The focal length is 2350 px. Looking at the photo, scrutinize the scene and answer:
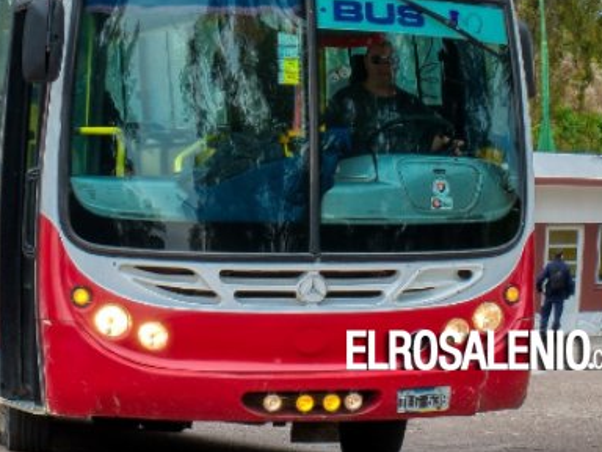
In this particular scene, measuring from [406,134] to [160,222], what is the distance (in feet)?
4.77

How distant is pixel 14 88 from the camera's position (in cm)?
1364

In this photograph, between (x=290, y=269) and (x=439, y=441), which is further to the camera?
(x=439, y=441)

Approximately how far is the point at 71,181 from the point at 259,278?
45.1 inches

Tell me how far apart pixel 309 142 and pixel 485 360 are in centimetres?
157

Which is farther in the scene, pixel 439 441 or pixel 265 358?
pixel 439 441

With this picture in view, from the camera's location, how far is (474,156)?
1300 centimetres

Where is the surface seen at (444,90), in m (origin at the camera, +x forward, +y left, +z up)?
(12.97, -0.79, 0.75)

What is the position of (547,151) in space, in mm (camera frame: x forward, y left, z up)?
(57079, -5967, 1802)

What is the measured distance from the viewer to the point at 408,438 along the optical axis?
58.0 ft

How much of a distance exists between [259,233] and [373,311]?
0.74 meters

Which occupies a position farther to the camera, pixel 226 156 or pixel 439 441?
pixel 439 441

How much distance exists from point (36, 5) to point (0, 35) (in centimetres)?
164

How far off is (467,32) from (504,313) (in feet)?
5.18

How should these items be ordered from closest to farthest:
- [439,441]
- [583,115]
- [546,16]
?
[439,441] < [546,16] < [583,115]

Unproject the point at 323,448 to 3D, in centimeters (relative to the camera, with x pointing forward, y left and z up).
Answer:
(1694, -16, -159)

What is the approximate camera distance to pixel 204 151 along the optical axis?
1245 centimetres

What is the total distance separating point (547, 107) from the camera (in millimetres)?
54584

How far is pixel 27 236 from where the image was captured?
13175mm

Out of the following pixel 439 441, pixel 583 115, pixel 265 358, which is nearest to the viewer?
pixel 265 358

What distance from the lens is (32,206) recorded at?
1312cm

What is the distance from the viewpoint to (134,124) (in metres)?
12.5

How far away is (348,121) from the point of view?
1259 centimetres
